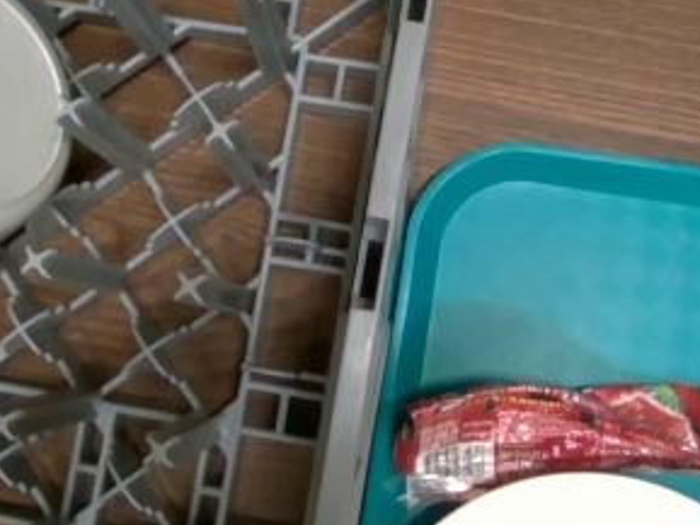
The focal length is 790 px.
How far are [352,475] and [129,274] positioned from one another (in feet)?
0.49

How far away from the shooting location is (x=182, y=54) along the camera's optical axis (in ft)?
1.16

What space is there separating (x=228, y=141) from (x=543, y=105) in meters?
0.14

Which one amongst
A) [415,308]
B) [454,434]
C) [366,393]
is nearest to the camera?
[366,393]

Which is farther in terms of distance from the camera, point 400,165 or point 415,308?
point 415,308

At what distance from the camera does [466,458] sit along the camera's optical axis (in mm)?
321

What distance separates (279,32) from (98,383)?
0.546ft

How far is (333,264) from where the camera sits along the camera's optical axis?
33.5cm

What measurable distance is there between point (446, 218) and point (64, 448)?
7.45 inches

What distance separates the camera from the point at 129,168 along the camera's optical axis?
33.3cm

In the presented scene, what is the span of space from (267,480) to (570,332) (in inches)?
5.63

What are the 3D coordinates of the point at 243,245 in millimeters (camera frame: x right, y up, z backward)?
(-46, 8, -342)

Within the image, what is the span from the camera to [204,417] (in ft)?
1.08

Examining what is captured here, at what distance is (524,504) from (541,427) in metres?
0.03

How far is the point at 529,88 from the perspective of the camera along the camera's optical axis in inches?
14.07

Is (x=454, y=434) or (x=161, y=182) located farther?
(x=161, y=182)

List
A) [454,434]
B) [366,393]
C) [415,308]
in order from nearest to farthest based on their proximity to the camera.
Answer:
[366,393] < [454,434] < [415,308]

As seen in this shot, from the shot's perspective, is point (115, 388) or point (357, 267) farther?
point (115, 388)

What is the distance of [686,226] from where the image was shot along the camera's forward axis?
13.60 inches

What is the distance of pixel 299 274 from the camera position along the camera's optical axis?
0.34 metres

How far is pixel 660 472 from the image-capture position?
0.33m

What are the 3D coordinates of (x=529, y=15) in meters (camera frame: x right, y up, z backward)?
(0.083, 0.115, -0.361)

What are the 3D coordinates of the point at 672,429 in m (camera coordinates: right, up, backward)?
(0.132, -0.068, -0.324)
